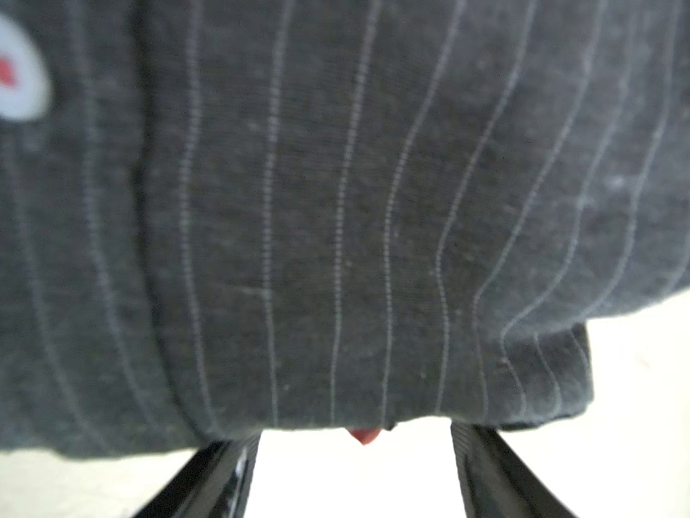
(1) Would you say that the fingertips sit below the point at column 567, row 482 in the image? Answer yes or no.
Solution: no
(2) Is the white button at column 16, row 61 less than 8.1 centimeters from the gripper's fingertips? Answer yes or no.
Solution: no
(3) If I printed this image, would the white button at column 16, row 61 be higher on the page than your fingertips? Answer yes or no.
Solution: yes
